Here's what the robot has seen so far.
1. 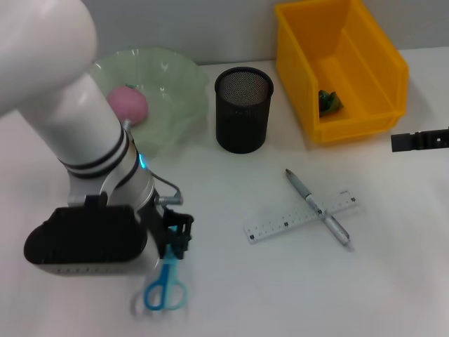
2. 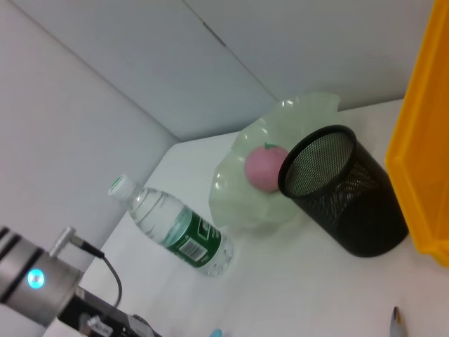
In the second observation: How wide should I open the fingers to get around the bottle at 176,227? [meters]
0.058 m.
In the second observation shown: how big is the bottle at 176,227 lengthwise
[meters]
0.183 m.
